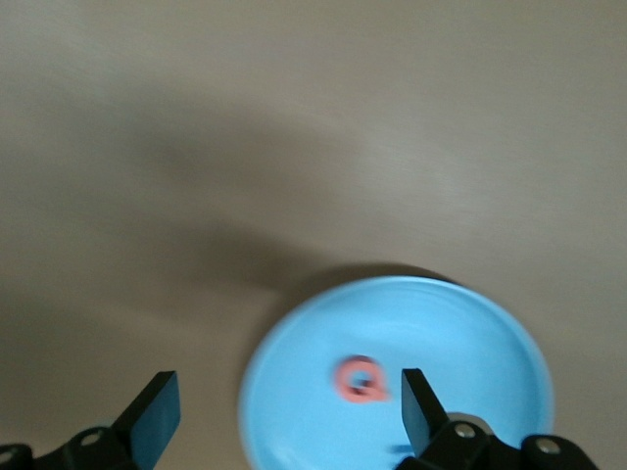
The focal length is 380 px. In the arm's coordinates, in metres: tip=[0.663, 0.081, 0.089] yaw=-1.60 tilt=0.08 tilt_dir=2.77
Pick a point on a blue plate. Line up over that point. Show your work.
Blue plate: pixel (484, 366)
Spot straight below the gripper: (299, 314)
Gap right in the picture ≈ 0.123 m
Gap up in the picture ≈ -0.047 m
Picture right, in the arm's axes = (cos(yaw), sin(yaw)) = (cos(-1.60), sin(-1.60)) = (-0.029, -1.000)
Picture up, in the arm's axes = (-sin(yaw), cos(yaw)) = (1.000, -0.029)
Move = gap right · picture right + gap up · picture up = 0.123 · (-0.029, -1.000) + (-0.047) · (1.000, -0.029) = (-0.051, -0.122) m
New position = tip + move = (0.663, 0.081) + (-0.051, -0.122) = (0.612, -0.041) m
Length of the move = √((-0.051)² + (-0.122)²) = 0.132 m
Lined up before moving (within 0.02 m)? 0.132 ≥ 0.02, so no
